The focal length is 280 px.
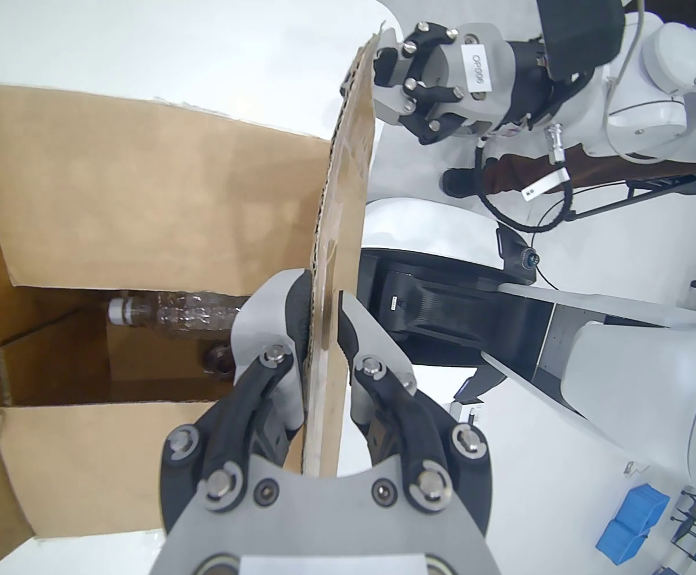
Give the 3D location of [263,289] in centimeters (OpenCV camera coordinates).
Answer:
(-3.5, 0.1, 11.5)

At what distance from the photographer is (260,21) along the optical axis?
0.987 feet

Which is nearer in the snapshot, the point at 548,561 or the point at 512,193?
the point at 512,193

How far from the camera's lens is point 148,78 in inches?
10.61

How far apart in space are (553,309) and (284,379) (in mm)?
870

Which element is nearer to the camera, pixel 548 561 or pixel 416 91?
pixel 416 91

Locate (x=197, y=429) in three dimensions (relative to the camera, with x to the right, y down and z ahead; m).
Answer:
(-0.041, 0.039, 0.071)

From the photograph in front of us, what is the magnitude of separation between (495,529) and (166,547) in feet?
7.867

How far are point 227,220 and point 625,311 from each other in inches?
23.30

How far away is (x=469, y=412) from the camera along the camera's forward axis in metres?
1.310

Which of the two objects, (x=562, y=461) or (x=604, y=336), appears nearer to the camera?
(x=604, y=336)

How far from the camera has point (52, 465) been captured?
156 mm

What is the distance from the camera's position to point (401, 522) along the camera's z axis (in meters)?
0.053

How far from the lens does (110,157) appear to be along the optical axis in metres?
0.150

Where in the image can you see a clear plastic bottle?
(183, 313)

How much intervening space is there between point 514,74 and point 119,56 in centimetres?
37.1

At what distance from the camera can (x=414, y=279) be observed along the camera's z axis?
748 millimetres

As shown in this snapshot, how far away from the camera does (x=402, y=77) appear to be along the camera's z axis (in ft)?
0.696
